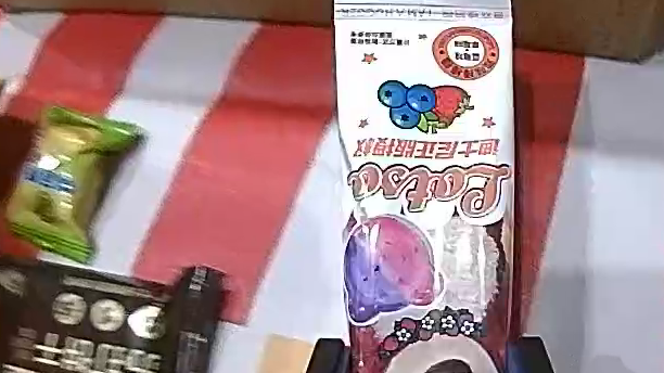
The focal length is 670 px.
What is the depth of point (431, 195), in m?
0.127
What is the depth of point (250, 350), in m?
0.158
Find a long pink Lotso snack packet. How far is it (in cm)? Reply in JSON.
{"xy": [420, 60], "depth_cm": 13.5}
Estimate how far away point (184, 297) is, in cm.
15.3
